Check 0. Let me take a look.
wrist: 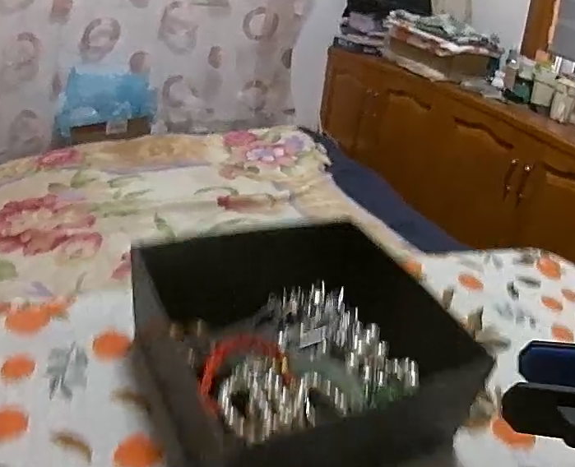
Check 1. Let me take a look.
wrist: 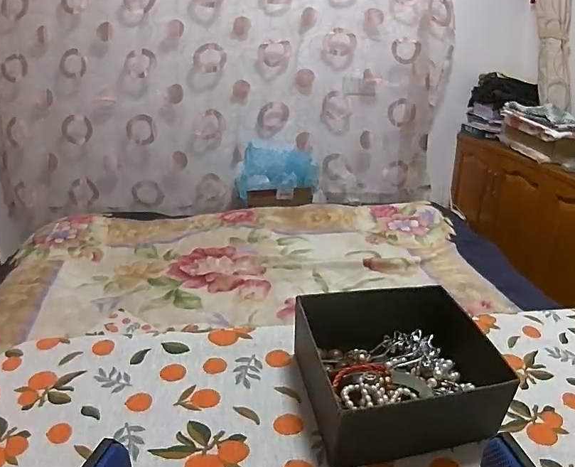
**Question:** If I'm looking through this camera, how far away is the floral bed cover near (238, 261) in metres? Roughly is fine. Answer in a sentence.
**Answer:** The picture puts the floral bed cover near (238, 261) at a depth of 1.2 meters.

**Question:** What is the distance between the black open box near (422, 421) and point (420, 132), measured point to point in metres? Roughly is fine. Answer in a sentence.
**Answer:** A straight line from the black open box near (422, 421) to point (420, 132) would be 2.1 meters long.

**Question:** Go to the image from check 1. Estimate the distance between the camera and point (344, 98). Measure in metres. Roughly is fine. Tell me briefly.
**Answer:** Point (344, 98) sits 2.1 meters from the camera.

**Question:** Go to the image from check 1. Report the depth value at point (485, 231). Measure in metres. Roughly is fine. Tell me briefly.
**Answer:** Point (485, 231) is at a depth of 2.0 meters.

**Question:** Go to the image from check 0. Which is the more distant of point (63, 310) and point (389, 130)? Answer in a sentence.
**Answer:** Comparing point (389, 130) and point (63, 310), the more distant object is point (389, 130).

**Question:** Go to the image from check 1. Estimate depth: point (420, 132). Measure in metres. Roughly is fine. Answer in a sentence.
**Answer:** Seen from the camera, point (420, 132) lies at a depth of 2.1 meters.

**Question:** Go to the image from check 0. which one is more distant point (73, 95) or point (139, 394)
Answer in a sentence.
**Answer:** Measured from the camera, the farther of point (73, 95) and point (139, 394) is point (73, 95).

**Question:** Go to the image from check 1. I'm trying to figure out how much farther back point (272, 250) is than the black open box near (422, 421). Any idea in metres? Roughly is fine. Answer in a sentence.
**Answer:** The distance from the camera to point (272, 250) exceeds that to the black open box near (422, 421) by 1.0 meters.

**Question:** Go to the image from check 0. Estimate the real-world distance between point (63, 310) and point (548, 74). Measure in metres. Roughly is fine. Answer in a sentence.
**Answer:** Measured in 3D, the distance from point (63, 310) to point (548, 74) is 1.8 meters.

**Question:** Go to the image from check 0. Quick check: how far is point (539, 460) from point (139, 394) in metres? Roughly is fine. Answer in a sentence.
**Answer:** The vector from point (539, 460) to point (139, 394) has a length of 0.2 meters.

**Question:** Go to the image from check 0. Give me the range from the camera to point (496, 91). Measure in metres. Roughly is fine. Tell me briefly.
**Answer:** The distance between the lens and point (496, 91) is 1.6 meters.

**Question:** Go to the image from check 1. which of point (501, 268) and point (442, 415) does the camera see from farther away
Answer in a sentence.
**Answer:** Checking point (501, 268) against point (442, 415), the farther from the camera turns out to be point (501, 268).

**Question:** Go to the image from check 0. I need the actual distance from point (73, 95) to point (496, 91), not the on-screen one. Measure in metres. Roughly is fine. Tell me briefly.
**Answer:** Between point (73, 95) and point (496, 91), the distance is 1.5 meters.

